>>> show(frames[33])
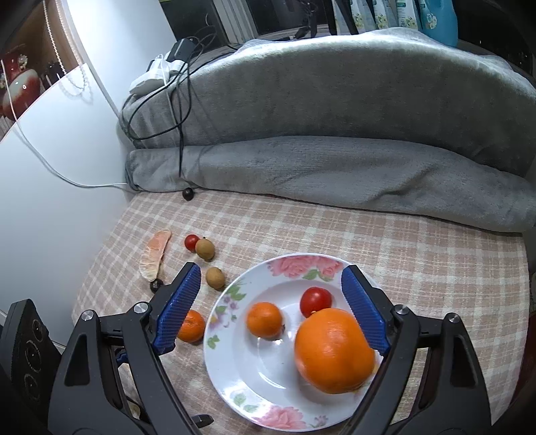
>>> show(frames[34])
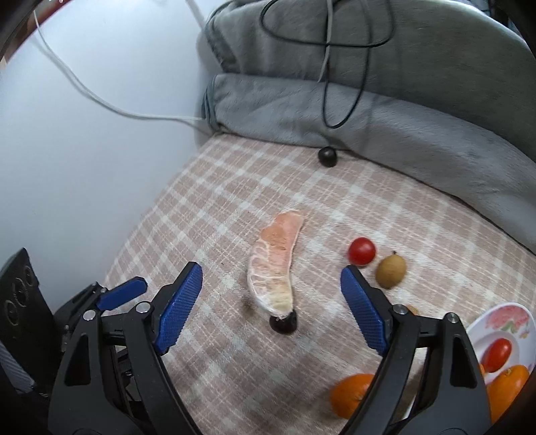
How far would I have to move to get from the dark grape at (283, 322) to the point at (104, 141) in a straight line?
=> 33.1 centimetres
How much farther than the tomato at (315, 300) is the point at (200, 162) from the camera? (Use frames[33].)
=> 16.0 centimetres
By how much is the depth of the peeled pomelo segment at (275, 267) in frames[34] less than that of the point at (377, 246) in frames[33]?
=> 4.3 centimetres
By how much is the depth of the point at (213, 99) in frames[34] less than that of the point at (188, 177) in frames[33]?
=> 6.7 centimetres
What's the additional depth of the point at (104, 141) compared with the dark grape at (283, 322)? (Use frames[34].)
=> 7.7 centimetres
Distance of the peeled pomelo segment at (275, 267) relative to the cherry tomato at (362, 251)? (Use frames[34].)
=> 7.5 centimetres
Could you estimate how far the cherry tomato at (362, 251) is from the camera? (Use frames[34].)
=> 15.6 centimetres
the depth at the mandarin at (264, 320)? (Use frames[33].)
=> 16.6 centimetres
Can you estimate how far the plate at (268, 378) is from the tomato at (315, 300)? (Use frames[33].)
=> 9.4 centimetres
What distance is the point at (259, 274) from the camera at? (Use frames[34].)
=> 16.7 centimetres
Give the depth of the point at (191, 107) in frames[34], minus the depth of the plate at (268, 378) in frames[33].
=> 16.7 centimetres
